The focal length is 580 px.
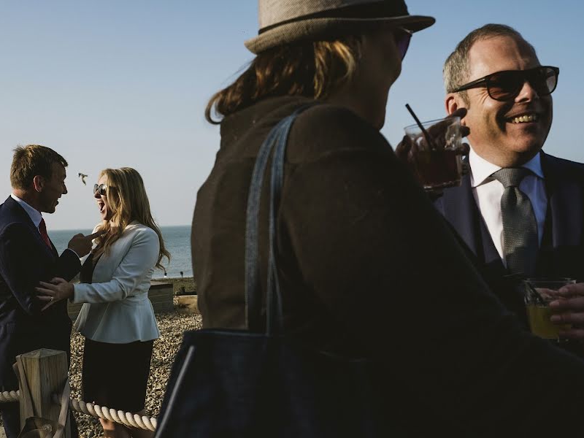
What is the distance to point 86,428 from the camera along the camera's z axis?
244 inches

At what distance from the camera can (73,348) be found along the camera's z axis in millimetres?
10306

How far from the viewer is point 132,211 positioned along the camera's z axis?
15.5ft

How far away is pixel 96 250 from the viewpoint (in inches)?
190

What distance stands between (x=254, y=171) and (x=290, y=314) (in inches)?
8.8

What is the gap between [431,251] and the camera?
2.61 feet

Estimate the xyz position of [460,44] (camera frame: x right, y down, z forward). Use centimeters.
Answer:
(82, -85, 285)

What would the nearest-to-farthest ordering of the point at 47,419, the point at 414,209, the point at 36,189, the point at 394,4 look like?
1. the point at 414,209
2. the point at 394,4
3. the point at 47,419
4. the point at 36,189

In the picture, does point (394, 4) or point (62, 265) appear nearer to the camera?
point (394, 4)

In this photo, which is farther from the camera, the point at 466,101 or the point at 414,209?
the point at 466,101

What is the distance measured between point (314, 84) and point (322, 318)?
44 centimetres

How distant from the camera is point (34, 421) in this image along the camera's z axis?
10.3ft

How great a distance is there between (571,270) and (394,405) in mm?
1689

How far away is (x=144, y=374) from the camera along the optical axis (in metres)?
4.44

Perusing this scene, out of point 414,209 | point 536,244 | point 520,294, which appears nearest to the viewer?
point 414,209

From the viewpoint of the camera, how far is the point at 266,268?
87 centimetres

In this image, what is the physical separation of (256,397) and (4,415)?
3501 mm

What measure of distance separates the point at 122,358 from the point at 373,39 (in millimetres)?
3796

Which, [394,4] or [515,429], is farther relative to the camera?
[394,4]

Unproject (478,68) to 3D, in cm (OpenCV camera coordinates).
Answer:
(86, -69, 271)

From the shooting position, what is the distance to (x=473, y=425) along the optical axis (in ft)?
2.70

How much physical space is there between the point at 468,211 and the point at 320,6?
1678 millimetres

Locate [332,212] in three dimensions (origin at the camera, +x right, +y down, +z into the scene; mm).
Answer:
(55, -9, 797)
